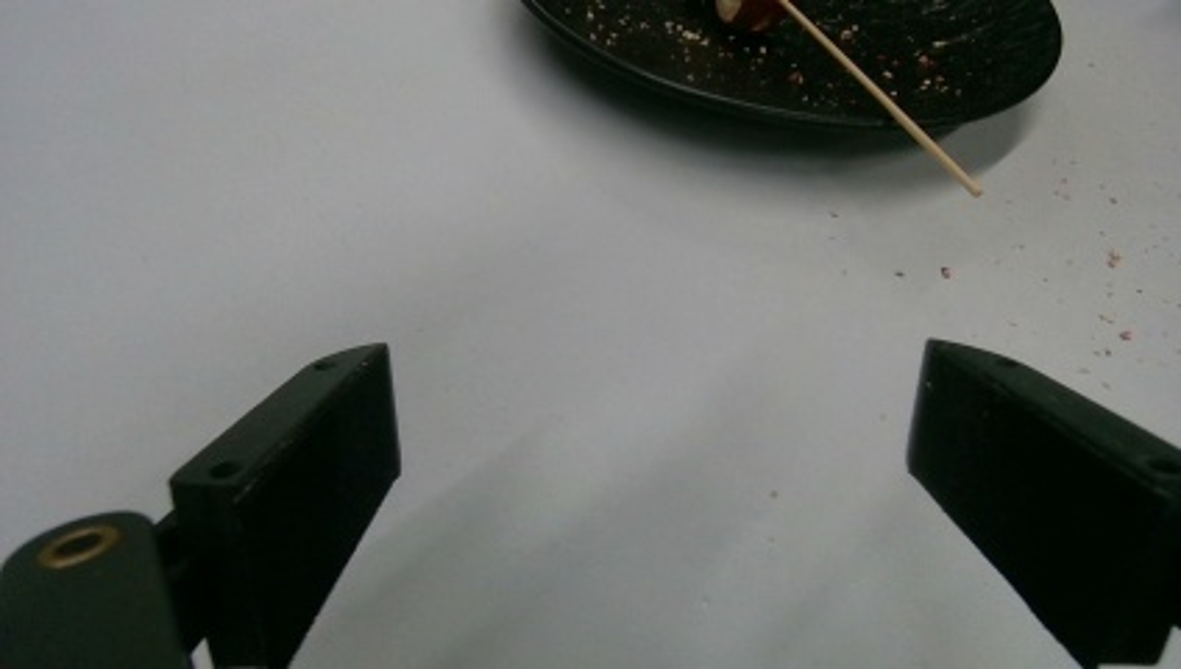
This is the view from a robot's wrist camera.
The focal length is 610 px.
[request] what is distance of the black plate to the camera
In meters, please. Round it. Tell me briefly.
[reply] 0.21 meters from the camera.
